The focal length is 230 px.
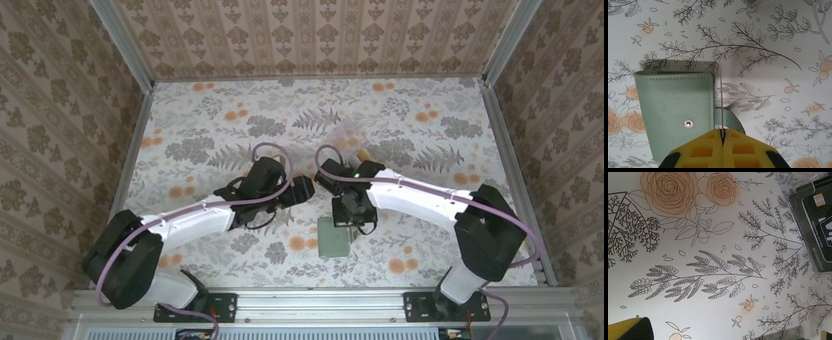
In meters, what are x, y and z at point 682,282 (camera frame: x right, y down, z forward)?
(-0.026, 0.019, 0.161)

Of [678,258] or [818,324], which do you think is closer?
[678,258]

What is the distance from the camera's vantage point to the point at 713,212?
0.174 m

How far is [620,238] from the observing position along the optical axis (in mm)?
142

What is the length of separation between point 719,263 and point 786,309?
3.37 inches

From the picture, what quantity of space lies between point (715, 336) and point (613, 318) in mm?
73

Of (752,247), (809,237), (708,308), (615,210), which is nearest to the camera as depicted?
(615,210)

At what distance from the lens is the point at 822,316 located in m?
0.240

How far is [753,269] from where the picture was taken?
7.59 inches

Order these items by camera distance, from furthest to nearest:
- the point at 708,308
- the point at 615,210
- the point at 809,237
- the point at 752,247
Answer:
the point at 809,237, the point at 752,247, the point at 708,308, the point at 615,210

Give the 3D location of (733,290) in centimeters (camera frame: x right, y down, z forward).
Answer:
(1.1, 2.7, 18.2)

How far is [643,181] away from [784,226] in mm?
130

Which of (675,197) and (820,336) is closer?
(675,197)

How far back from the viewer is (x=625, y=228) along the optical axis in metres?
0.143

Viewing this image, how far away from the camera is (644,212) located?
14.9 centimetres

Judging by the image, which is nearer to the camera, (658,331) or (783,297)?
(658,331)

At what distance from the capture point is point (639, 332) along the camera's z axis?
0.087 m

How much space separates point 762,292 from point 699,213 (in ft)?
0.285

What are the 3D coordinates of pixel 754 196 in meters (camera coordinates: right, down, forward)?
(0.030, -0.053, 0.194)

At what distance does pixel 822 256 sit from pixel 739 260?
95mm

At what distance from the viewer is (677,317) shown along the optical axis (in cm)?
15.9

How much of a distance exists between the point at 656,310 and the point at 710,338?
0.155 feet

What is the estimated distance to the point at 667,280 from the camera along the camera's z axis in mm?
156
